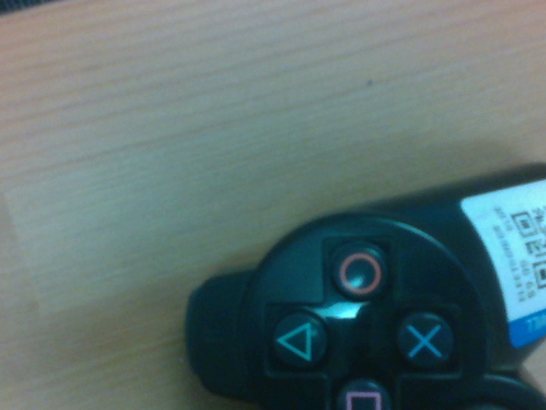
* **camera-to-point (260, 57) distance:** 16.4cm
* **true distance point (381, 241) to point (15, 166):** 7.9cm
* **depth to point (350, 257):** 12.7cm
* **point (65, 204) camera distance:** 16.0cm
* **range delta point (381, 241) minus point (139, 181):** -3.5cm
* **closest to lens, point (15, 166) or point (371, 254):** Point (371, 254)
